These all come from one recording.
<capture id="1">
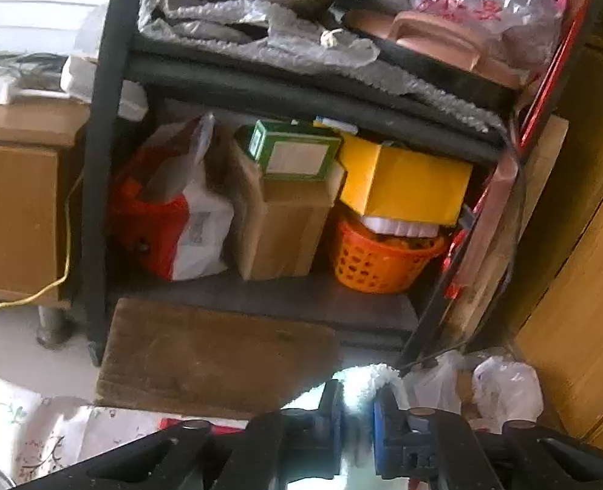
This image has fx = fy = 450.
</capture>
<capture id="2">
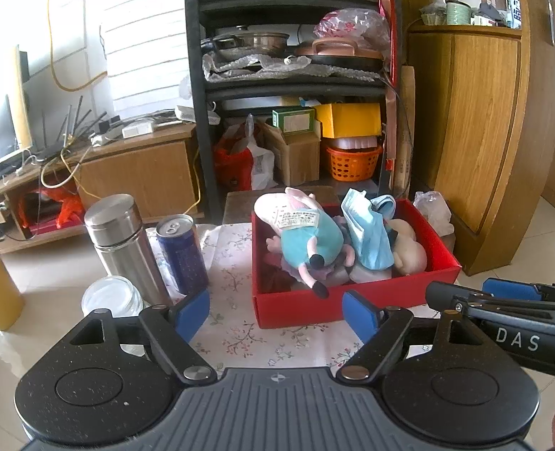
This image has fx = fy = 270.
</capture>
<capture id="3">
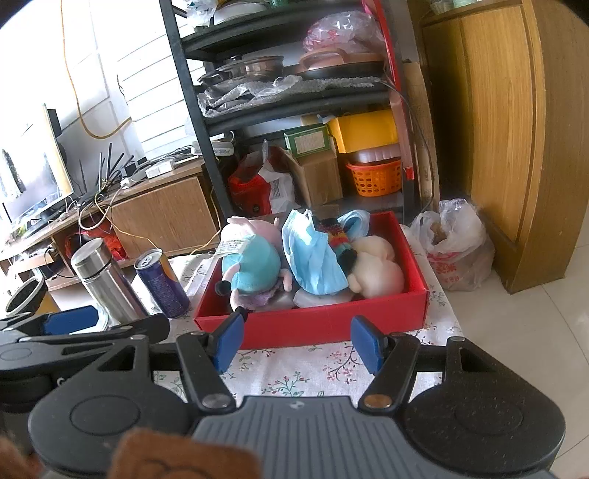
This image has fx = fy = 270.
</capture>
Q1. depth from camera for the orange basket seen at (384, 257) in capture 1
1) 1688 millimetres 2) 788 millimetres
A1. 2)

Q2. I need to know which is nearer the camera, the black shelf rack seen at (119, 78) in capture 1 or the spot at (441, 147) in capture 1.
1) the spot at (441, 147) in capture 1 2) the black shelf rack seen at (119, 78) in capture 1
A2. 2)

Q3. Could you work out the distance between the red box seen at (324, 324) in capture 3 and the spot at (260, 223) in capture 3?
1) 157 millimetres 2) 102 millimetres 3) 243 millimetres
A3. 1)

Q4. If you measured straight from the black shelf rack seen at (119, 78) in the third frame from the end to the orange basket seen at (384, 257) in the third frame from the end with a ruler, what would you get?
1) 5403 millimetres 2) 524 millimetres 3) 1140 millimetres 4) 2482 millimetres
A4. 2)

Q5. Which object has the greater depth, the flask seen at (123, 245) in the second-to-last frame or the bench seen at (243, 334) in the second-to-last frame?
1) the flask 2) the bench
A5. 2)

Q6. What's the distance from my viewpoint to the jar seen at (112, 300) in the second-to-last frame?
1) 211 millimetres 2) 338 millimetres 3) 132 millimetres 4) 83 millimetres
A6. 1)

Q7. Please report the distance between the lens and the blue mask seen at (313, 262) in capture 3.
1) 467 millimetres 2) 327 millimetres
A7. 2)

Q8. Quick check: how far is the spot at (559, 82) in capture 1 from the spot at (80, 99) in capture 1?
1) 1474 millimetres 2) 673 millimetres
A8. 2)

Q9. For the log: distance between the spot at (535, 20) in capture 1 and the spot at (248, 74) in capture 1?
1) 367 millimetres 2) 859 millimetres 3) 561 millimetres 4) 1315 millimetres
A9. 1)

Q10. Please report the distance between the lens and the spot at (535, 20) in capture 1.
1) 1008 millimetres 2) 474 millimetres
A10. 2)

